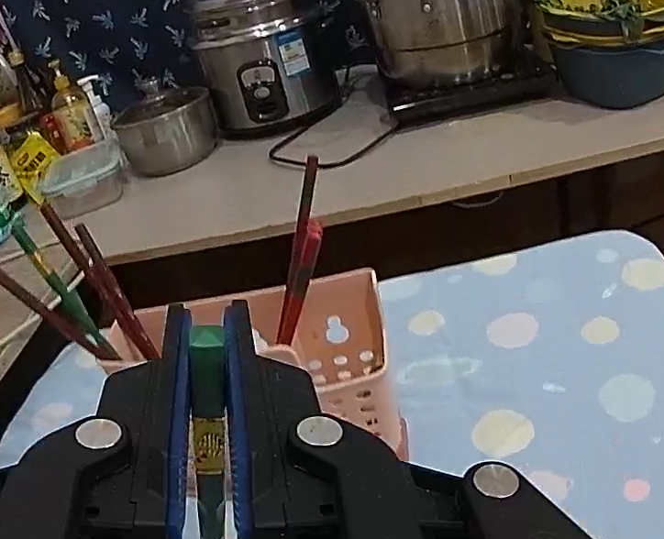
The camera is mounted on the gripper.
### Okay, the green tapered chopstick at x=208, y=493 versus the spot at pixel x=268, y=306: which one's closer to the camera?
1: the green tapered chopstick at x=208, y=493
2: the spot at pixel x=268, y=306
1

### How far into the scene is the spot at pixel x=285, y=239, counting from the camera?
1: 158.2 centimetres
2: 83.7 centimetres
2

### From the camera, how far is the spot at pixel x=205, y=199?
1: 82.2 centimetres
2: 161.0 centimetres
1

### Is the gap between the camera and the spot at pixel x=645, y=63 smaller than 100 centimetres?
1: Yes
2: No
1

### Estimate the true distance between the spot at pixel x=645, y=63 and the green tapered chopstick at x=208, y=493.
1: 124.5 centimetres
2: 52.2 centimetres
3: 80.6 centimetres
3

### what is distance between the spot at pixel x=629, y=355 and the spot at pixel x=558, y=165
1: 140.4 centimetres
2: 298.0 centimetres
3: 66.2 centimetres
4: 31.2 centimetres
4

